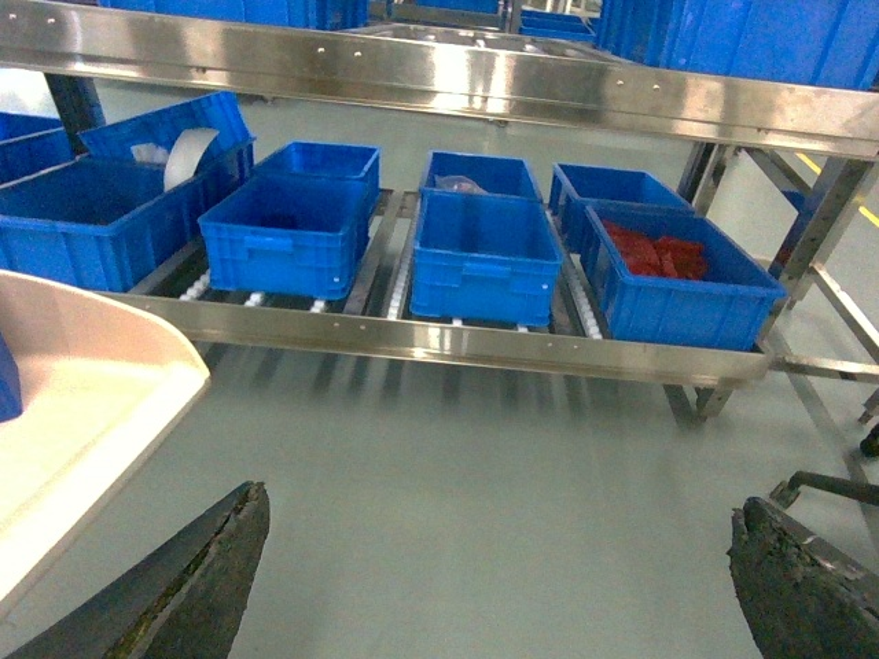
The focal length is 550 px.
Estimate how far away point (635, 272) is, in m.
1.39
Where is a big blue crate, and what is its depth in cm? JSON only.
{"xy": [718, 312], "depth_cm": 116.6}
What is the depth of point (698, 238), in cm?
152.2
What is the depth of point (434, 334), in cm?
121.8
